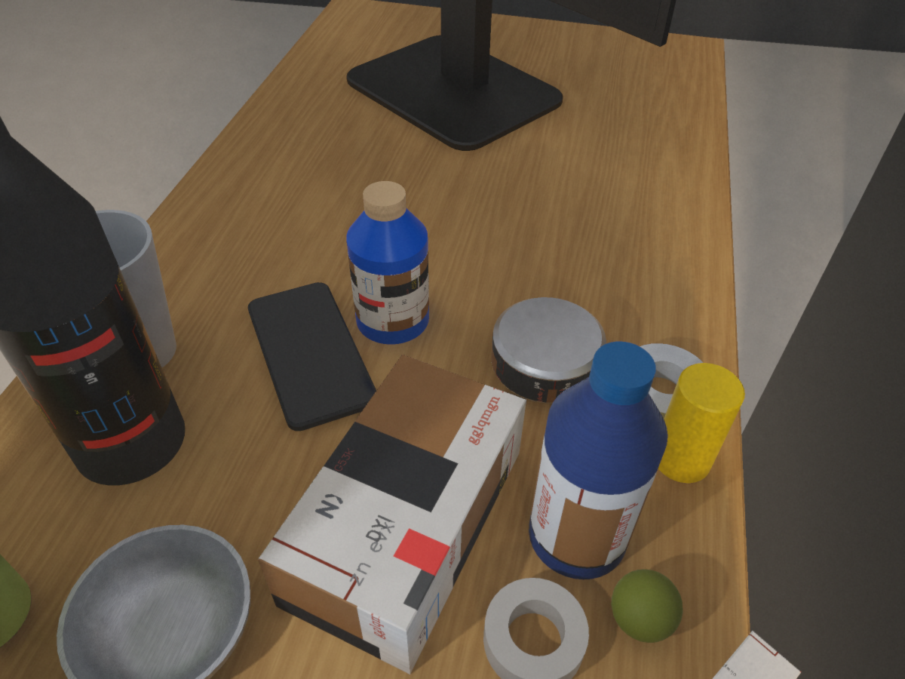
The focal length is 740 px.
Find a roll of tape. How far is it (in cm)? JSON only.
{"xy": [547, 606], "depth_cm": 42.8}
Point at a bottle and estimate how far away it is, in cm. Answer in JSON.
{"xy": [597, 464], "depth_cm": 37.0}
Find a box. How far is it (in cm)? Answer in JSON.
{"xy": [396, 511], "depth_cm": 41.6}
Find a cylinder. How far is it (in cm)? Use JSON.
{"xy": [699, 420], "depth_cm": 45.4}
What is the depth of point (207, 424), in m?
0.532
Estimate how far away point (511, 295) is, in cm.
62.9
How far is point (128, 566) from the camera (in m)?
0.439
